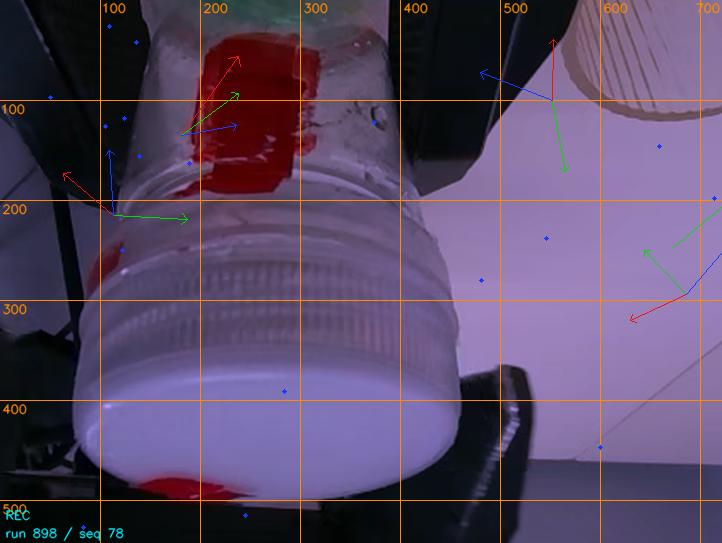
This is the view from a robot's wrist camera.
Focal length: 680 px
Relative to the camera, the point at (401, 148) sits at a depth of 2.8 in.
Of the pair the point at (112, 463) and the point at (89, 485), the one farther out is the point at (89, 485).
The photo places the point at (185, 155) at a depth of 2.5 in.
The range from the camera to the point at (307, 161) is 2.4 in.
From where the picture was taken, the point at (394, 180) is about 2.6 in away.
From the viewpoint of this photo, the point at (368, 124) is 2.7 in away.
